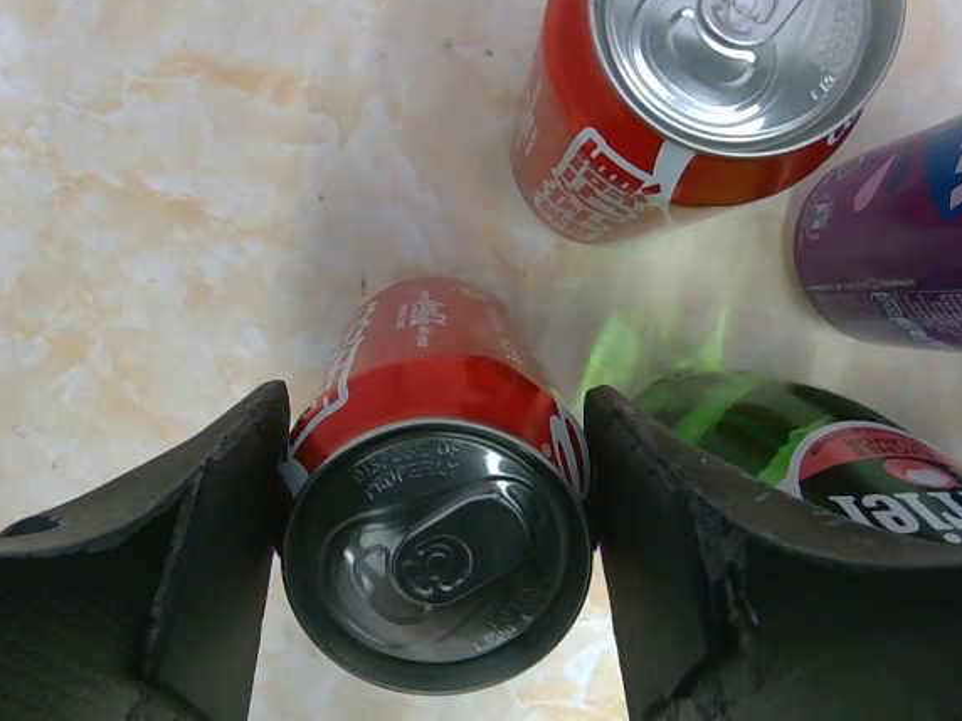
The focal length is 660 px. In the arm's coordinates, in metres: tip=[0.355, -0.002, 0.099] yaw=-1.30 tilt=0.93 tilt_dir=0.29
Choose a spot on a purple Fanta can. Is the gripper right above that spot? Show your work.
Purple Fanta can: pixel (883, 226)
Spot straight below the gripper: (441, 403)
Gap right in the image ≈ 0.116 m
Gap up in the image ≈ 0.044 m
Image right, in the arm's axes = (cos(yaw), sin(yaw)) = (cos(-1.30), sin(-1.30)) = (0.267, -0.964)
Image up, in the arm's axes = (-sin(yaw), cos(yaw)) = (0.964, 0.267)
Move = gap right × image right + gap up × image up = 0.116 × (0.267, -0.964) + 0.044 × (0.964, 0.267) = (0.073, -0.100) m
Goal = tip + move = (0.355, -0.002) + (0.073, -0.100) = (0.428, -0.102) m
Distance to move = √(0.073² + (-0.100)²) = 0.124 m
Lined up (within 0.02 m)? 0.124 ≥ 0.02, so no
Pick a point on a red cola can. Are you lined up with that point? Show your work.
Red cola can: pixel (438, 552)
Spot straight below the gripper: (441, 403)
Gap right in the image ≈ 0.001 m
Gap up in the image ≈ -0.021 m
Image right, in the arm's axes = (cos(yaw), sin(yaw)) = (cos(-1.30), sin(-1.30)) = (0.267, -0.964)
Image up, in the arm's axes = (-sin(yaw), cos(yaw)) = (0.964, 0.267)
Move = gap right × image right + gap up × image up = 0.001 × (0.267, -0.964) + (-0.021) × (0.964, 0.267) = (-0.020, -0.007) m
Goal = tip + move = (0.355, -0.002) + (-0.020, -0.007) = (0.335, -0.009) m
Distance to move = √((-0.020)² + (-0.007)²) = 0.021 m
Lined up (within 0.02 m)? 0.021 ≥ 0.02, so no
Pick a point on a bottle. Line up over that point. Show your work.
Bottle: pixel (811, 442)
Spot straight below the gripper: (441, 403)
Gap right in the image ≈ 0.074 m
Gap up in the image ≈ -0.007 m
Image right, in the arm's axes = (cos(yaw), sin(yaw)) = (cos(-1.30), sin(-1.30)) = (0.267, -0.964)
Image up, in the arm's axes = (-sin(yaw), cos(yaw)) = (0.964, 0.267)
Move = gap right × image right + gap up × image up = 0.074 × (0.267, -0.964) + (-0.007) × (0.964, 0.267) = (0.013, -0.073) m
Goal = tip + move = (0.355, -0.002) + (0.013, -0.073) = (0.368, -0.075) m
Distance to move = √(0.013² + (-0.073)²) = 0.074 m
Lined up to begin with (within 0.02 m)? 0.074 ≥ 0.02, so no
